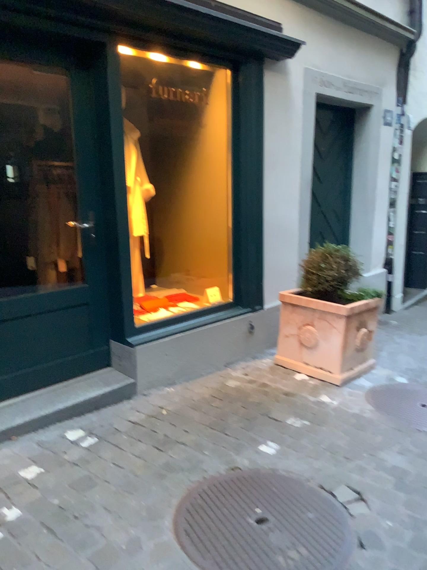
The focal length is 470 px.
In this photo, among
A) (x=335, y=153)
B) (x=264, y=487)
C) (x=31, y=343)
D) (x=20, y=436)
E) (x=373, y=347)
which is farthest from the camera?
(x=335, y=153)

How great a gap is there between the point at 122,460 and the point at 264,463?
26.9 inches

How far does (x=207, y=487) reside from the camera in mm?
2064

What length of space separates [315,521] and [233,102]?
106 inches

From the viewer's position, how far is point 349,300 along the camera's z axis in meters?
3.28

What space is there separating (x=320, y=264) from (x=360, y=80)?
2.12m

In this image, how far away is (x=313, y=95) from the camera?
157 inches

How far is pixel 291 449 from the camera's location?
2402mm

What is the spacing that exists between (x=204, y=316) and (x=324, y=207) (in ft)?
6.70

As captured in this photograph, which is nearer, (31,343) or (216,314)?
(31,343)

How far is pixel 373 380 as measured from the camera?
3.36 meters

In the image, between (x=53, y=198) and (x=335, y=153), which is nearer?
(x=53, y=198)

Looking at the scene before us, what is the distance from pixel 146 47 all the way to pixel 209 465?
235 centimetres

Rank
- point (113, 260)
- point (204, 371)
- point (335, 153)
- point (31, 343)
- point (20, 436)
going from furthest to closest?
1. point (335, 153)
2. point (204, 371)
3. point (113, 260)
4. point (31, 343)
5. point (20, 436)

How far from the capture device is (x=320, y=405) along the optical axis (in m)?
2.93

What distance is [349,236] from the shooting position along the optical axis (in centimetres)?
496

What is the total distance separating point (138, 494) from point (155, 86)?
7.42 ft

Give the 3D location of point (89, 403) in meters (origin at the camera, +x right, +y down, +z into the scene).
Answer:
(-0.72, 0.72, 2.73)

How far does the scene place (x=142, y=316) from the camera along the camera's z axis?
10.5 ft

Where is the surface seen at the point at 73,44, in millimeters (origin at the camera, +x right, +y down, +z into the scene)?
(-752, -1263, 2541)

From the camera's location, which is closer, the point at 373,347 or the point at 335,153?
the point at 373,347

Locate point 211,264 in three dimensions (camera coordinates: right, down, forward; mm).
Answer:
(-12, -122, 4168)

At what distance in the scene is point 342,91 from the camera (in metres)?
4.21
